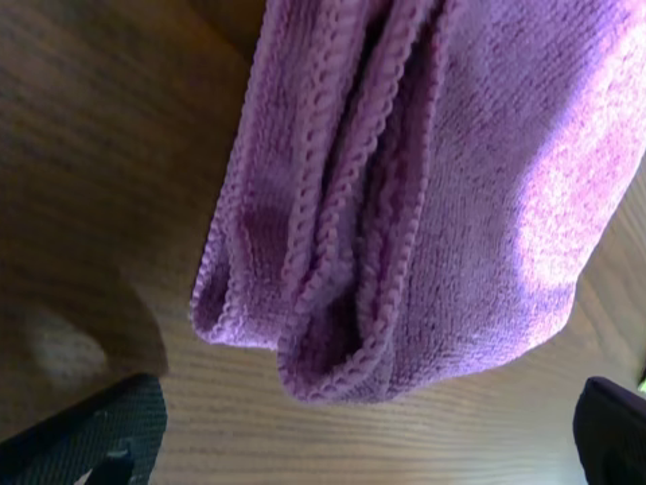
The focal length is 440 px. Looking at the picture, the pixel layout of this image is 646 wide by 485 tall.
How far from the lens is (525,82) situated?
90 mm

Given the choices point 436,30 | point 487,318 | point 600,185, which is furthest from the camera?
point 600,185

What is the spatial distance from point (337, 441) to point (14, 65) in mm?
139

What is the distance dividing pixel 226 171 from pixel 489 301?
0.072 meters

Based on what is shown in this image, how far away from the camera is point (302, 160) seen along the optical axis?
0.230 ft

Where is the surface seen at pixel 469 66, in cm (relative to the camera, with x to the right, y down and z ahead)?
(2.8, -3.4, 8.1)

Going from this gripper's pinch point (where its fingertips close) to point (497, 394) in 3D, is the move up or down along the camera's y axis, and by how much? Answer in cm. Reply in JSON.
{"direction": "down", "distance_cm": 4.7}

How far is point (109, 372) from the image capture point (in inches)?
4.01

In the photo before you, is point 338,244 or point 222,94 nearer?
point 338,244

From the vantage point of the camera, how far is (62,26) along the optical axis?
0.262 feet

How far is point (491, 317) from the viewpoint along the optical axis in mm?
111

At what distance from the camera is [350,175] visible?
70mm

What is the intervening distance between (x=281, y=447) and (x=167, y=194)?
0.294 feet

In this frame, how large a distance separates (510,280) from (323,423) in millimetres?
79

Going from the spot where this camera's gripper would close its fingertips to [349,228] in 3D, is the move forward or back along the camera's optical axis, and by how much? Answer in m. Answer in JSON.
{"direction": "back", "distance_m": 0.022}

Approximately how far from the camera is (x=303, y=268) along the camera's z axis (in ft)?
0.237

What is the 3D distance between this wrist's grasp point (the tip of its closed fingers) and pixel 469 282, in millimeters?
37

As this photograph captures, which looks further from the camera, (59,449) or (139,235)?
(139,235)

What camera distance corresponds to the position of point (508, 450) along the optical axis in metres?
0.255

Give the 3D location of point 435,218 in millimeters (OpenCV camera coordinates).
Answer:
(24, -5, 92)

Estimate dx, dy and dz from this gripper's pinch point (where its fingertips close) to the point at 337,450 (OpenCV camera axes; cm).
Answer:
(-0.3, 4.1, 6.3)

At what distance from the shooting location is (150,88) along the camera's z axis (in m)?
0.090

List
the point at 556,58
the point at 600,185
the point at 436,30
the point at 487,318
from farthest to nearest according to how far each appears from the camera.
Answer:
the point at 600,185
the point at 487,318
the point at 556,58
the point at 436,30

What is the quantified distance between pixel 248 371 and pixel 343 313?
5.8cm

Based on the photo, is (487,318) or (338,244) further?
(487,318)

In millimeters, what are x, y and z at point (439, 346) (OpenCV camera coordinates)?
(26, 23, 95)

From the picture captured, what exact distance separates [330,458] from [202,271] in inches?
3.71
